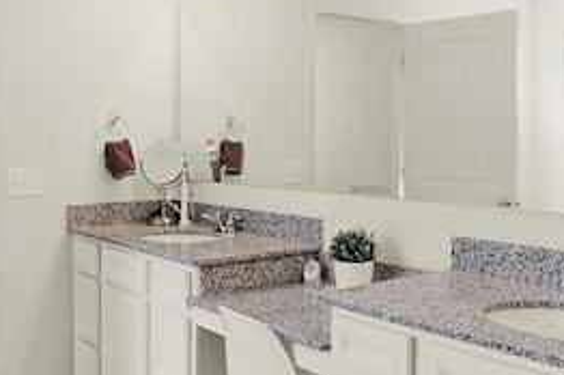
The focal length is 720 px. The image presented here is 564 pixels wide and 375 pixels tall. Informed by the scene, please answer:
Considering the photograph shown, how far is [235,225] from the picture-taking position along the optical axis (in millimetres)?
3184

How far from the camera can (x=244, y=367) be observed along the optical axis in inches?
81.8

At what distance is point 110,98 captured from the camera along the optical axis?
11.1ft

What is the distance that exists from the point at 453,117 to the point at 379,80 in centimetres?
35

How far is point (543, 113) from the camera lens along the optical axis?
6.63 feet

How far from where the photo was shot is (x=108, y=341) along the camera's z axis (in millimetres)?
2977

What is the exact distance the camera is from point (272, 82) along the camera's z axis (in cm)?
304

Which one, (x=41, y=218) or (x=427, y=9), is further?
(x=41, y=218)

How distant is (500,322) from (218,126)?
1.91m

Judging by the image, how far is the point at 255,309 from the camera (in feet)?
7.43

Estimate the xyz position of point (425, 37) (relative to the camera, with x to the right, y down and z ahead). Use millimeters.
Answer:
(465, -489, 2346)

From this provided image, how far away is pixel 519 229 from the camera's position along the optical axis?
207cm

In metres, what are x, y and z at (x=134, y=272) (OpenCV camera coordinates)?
(-0.56, 0.32, 2.76)

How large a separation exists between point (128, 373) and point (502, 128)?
1685 millimetres

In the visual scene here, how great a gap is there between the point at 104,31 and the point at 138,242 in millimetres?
1129

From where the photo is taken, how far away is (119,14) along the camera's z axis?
11.1 feet

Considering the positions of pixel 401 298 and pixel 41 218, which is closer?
pixel 401 298

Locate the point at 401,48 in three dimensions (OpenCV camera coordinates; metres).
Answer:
(0.40, -0.47, 2.43)

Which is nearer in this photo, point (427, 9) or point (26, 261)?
point (427, 9)

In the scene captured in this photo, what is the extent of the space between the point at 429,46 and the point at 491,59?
0.81 feet

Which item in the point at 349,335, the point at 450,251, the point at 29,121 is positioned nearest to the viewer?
the point at 349,335

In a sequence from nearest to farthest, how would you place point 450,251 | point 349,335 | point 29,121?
point 349,335, point 450,251, point 29,121

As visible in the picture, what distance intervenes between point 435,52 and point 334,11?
20.2 inches
